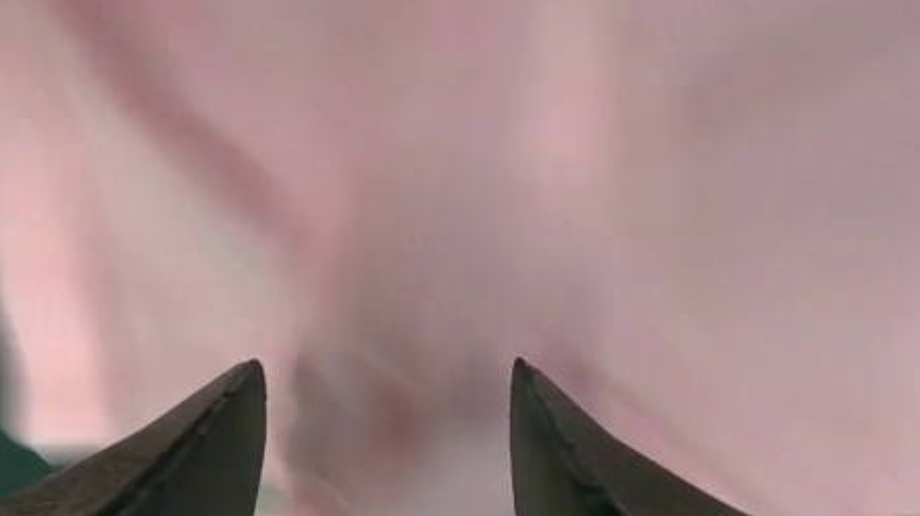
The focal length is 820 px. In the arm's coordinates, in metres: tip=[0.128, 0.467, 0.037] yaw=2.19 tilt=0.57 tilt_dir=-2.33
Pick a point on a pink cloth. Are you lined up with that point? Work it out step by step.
Pink cloth: at (654, 88)
Going straight down, the gripper lands at: (401, 336)
Gap right in the picture ≈ 0.047 m
Gap up in the picture ≈ 0.052 m
Picture right, in the arm's axes = (cos(yaw), sin(yaw)) = (cos(2.19), sin(2.19)) = (-0.580, 0.814)
Picture up, in the arm's axes = (-sin(yaw), cos(yaw)) = (-0.814, -0.580)
Move = gap right × picture right + gap up × picture up = 0.047 × (-0.580, 0.814) + 0.052 × (-0.814, -0.580) = (-0.070, 0.008) m
Target = tip + move = (0.128, 0.467) + (-0.070, 0.008) = (0.058, 0.475) m
Distance to move = √((-0.070)² + 0.008²) = 0.070 m
Lined up (within 0.02 m)? 0.070 ≥ 0.02, so no
